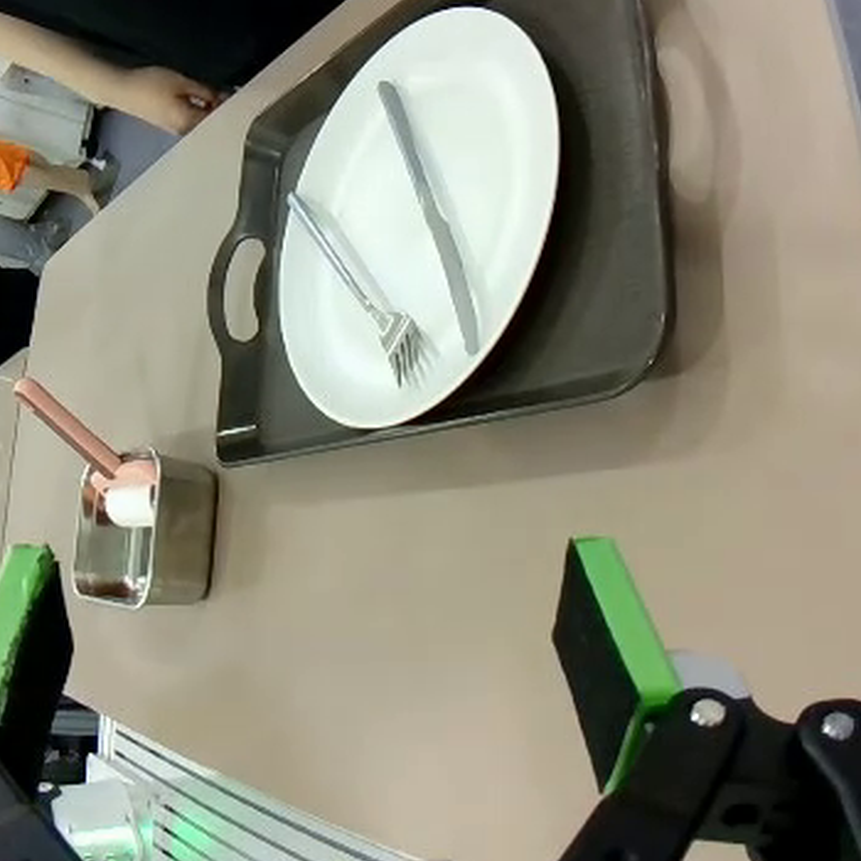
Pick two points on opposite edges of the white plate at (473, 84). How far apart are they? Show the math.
Real size ~ 25.5 cm
Edge pixels: (350, 423), (488, 10)
Apparent size = sqrt((488 - 350)**2 + (423 - 10)**2) = 435 px
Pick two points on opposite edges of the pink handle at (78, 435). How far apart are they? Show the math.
Real size ~ 10.6 cm
Edge pixels: (18, 382), (115, 469)
Apparent size = sqrt((115 - 18)**2 + (469 - 382)**2) = 130 px
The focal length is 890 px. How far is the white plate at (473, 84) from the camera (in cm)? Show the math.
Distance = focal length * real size / apparent size = 890 * 25.5 / 435 = 52.2 cm
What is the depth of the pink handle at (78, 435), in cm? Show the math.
Distance = focal length * real size / apparent size = 890 * 10.6 / 130 = 72.6 cm
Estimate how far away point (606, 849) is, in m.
0.07
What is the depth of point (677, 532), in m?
0.35
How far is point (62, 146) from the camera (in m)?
4.69
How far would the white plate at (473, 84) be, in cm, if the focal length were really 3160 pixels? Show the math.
Distance = focal length * real size / apparent size = 3160 * 25.5 / 435 = 185.2 cm
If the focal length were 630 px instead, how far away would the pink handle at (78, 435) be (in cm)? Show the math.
Distance = focal length * real size / apparent size = 630 * 10.6 / 130 = 51.4 cm
